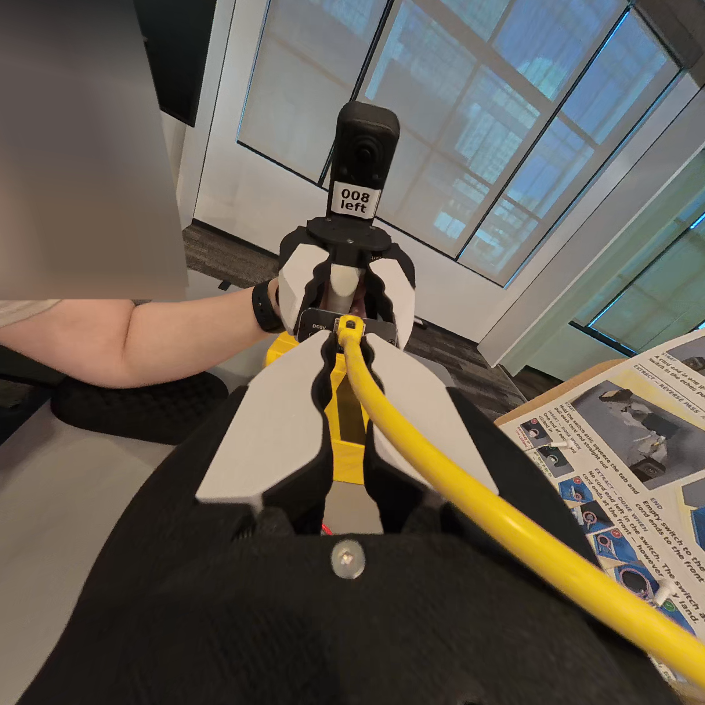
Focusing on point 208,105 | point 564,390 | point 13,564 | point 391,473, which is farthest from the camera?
point 208,105

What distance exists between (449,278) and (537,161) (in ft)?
4.03

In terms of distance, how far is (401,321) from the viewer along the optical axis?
0.611ft

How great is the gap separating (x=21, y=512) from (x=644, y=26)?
4.04 m

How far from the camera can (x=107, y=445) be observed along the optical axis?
335 mm

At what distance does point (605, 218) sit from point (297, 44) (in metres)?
2.96

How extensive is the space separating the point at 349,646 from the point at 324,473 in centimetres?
3.6

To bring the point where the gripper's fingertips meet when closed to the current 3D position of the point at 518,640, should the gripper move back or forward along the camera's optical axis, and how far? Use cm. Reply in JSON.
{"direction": "back", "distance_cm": 10.4}

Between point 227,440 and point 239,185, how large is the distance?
292.6 cm

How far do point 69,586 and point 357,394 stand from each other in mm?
336

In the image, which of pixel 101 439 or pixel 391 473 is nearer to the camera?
pixel 391 473

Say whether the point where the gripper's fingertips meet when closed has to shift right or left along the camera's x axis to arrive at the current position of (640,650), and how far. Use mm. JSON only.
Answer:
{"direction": "right", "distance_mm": 44}

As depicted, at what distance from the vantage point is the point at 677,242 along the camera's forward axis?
3.23 meters

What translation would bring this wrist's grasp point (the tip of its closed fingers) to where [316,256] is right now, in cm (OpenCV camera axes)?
(-2.4, -6.3, 7.0)

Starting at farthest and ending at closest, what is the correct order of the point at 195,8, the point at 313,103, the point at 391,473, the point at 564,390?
the point at 313,103
the point at 195,8
the point at 564,390
the point at 391,473

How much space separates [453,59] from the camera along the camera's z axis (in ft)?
7.30

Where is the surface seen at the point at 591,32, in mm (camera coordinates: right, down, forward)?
(1776, -2376, 2199)

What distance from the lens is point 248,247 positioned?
276.2 centimetres

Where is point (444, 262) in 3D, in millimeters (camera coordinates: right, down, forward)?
(951, -932, 3058)

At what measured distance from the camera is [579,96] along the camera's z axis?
95.12 inches

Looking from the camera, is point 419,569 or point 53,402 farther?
point 53,402

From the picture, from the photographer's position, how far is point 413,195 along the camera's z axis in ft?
8.98

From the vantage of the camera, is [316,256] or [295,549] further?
[316,256]

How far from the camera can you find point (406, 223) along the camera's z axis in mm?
2866

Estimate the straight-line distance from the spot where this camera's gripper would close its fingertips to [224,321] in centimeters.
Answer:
24.7

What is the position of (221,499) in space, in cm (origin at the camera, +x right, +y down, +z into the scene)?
(-2.8, 3.1, 6.3)

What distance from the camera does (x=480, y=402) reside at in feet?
8.44
